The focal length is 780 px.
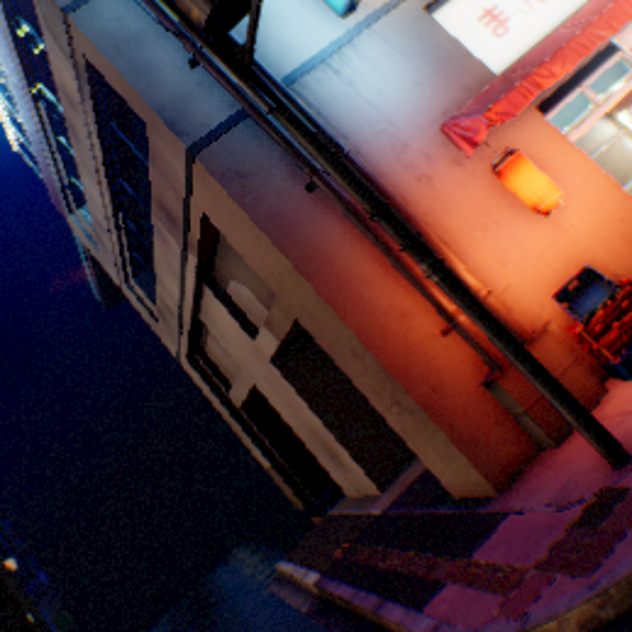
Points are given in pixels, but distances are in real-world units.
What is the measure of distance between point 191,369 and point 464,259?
15.4 m

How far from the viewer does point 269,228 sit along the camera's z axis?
1051 cm

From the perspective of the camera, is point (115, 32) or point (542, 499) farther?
point (115, 32)

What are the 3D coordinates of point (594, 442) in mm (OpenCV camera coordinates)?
(2501, 1060, 8029)

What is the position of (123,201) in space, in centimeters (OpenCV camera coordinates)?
(-464, -276, 1817)

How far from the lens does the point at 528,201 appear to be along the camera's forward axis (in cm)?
1062

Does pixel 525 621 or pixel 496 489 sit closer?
pixel 525 621

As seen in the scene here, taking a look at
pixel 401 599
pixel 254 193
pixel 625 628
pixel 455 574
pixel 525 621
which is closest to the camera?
pixel 625 628

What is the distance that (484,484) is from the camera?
10.4 meters

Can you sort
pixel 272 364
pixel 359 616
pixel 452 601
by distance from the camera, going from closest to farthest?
pixel 452 601 → pixel 359 616 → pixel 272 364

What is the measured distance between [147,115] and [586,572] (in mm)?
7768

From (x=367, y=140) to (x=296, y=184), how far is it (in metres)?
1.26

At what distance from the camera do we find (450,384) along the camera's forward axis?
10.5m

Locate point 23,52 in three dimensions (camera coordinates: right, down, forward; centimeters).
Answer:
(-617, -552, 1513)

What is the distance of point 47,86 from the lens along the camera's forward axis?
1710 centimetres

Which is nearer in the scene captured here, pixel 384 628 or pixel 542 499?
pixel 542 499

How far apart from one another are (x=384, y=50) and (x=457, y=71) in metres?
1.14

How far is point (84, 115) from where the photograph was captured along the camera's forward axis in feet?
46.2

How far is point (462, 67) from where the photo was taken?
11626 mm

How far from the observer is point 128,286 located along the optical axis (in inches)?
963

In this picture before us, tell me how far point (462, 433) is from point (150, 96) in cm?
605

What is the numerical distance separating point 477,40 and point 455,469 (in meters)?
6.33

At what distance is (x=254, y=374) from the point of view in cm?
1889
